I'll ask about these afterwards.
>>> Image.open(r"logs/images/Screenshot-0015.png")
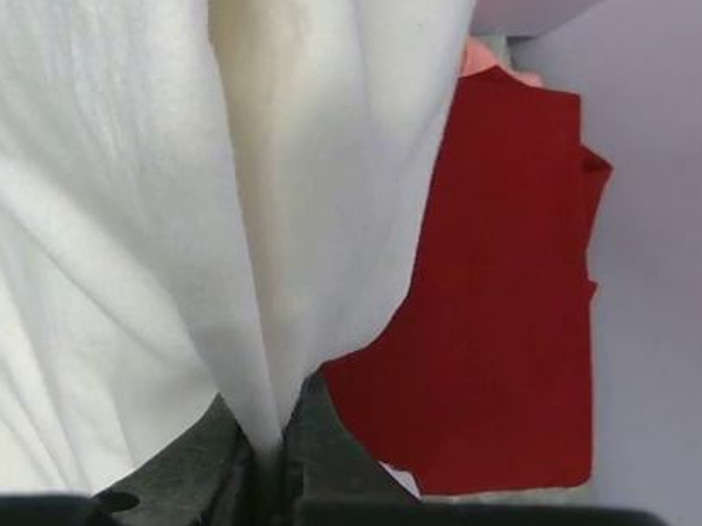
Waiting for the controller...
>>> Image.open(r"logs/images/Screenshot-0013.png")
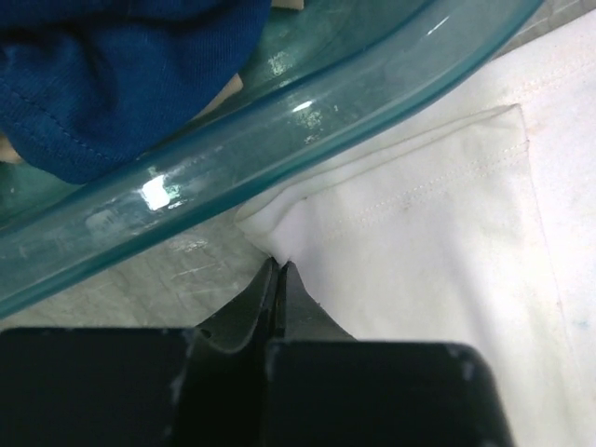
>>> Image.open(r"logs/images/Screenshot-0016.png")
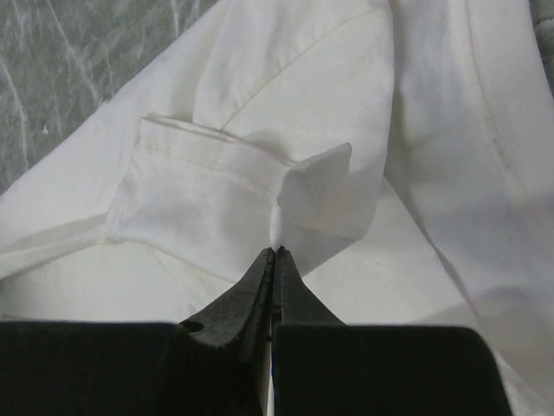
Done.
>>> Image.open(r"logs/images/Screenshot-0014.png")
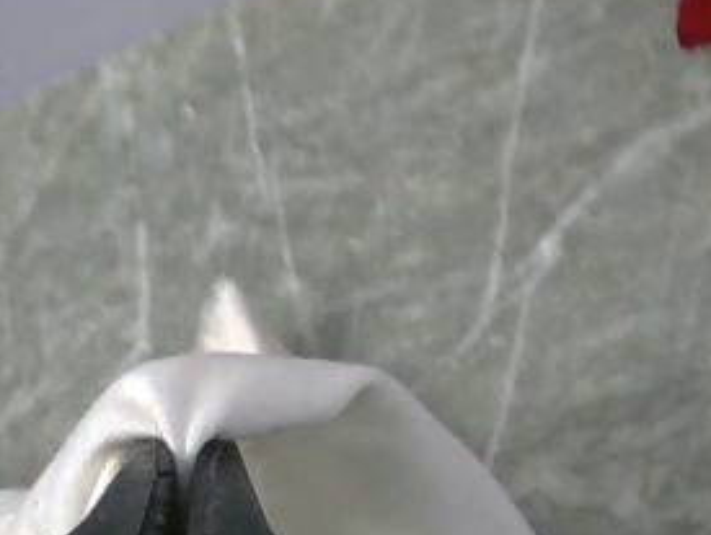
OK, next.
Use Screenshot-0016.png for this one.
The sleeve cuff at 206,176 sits 0.25 meters from the camera.
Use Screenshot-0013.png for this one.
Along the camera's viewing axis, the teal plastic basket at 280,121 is 0.09 meters out.
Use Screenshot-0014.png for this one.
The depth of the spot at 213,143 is 0.69 meters.
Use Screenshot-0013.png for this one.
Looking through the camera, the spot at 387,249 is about 0.16 meters away.
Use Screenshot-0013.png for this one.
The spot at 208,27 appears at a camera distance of 0.10 meters.
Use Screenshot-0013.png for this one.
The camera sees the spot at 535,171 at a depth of 0.15 meters.
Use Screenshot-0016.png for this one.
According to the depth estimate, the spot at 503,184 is 0.16 meters from the camera.
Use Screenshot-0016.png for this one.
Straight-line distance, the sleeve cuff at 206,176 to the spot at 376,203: 0.12 meters.
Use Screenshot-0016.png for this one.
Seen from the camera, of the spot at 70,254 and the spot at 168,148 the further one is the spot at 70,254.
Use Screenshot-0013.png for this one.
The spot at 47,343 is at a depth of 0.03 meters.
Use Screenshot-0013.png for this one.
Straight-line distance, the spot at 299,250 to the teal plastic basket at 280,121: 0.07 meters.
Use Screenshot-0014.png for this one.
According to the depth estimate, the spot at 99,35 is 0.78 meters from the camera.
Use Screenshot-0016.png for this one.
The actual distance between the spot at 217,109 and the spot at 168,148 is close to 0.05 meters.
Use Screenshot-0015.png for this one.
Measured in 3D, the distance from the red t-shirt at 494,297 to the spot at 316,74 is 0.25 meters.
